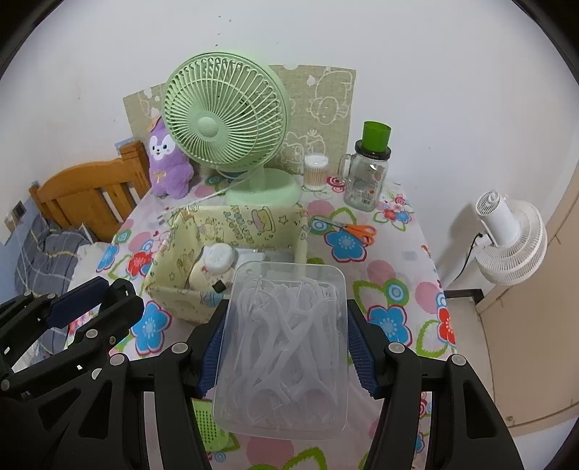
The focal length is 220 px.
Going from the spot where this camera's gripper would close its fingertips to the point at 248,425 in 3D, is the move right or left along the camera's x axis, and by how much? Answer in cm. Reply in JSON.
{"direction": "left", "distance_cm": 1.8}

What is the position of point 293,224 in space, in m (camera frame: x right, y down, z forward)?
(0.009, -0.035, 0.333)

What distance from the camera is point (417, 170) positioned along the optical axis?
1.690 ft

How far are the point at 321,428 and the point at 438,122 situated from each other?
24.64 inches

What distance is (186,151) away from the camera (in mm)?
346

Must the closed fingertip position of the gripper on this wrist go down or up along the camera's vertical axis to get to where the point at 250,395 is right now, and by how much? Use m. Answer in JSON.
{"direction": "down", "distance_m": 0.027}

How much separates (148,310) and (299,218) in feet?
0.951

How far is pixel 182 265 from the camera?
12.46 inches

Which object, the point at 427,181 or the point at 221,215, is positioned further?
the point at 427,181

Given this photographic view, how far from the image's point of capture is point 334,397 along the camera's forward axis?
0.080 metres

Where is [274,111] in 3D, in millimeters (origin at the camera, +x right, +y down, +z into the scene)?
(-18, -185, 262)

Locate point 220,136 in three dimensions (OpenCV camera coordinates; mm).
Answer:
(-98, -161, 284)

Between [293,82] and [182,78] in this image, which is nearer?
[182,78]

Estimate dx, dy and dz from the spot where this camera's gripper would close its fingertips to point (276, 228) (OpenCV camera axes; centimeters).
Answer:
(-1.8, -6.6, 20.8)

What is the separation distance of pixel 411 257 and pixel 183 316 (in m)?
0.402

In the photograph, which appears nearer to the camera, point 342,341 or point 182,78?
point 342,341

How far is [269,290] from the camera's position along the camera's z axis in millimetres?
112

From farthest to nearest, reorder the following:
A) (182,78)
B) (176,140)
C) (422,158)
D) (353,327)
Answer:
(422,158) > (176,140) > (182,78) > (353,327)

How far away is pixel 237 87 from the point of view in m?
0.223

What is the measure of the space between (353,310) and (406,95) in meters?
0.523

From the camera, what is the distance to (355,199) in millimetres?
441

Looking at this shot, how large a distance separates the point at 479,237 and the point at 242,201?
66.0cm

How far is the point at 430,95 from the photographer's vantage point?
35.2 cm

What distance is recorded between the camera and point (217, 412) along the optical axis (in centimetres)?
7.7

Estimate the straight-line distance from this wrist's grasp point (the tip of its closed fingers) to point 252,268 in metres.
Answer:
0.034

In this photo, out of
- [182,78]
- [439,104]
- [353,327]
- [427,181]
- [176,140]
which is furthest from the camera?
[427,181]

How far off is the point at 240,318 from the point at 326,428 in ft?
0.219
